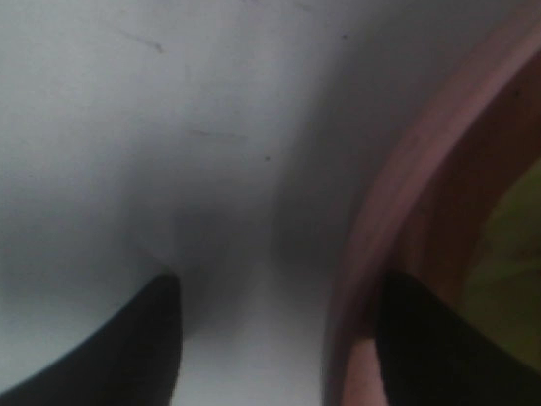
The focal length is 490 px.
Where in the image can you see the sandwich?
[536,251]

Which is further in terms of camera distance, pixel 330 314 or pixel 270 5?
pixel 330 314

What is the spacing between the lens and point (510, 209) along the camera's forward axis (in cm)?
11.2

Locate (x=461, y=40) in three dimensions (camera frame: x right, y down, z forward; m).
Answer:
(0.042, -0.036, 0.108)

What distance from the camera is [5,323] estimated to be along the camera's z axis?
125 mm

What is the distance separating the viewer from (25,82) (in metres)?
0.102

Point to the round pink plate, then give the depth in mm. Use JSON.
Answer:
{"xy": [427, 142], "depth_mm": 106}

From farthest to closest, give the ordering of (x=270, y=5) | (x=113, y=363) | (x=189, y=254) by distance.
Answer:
(x=189, y=254) > (x=270, y=5) > (x=113, y=363)

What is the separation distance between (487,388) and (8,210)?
0.334ft

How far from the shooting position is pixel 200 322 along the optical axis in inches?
5.13

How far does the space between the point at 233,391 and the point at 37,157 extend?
0.081 m

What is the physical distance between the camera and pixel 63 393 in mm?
71

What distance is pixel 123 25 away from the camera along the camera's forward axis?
0.100 meters

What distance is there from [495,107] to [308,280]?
0.061 meters

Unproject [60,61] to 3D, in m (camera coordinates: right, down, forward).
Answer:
(-0.043, -0.029, 0.101)

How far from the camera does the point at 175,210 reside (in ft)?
0.384

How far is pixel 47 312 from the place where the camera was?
12.5 cm

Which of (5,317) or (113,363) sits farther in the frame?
(5,317)

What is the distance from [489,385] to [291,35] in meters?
0.075
